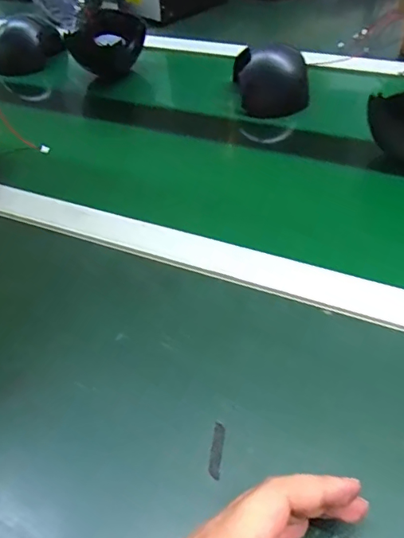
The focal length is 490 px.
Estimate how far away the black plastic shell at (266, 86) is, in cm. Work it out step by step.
Endpoints: (232, 81), (308, 81)
Physical span: about 10.2 cm
Span in pixels = 308 - 232 = 76 px
Distance from the camera = focal length * physical span / span in pixels = 490 * 10.2 / 76 = 65.8 cm
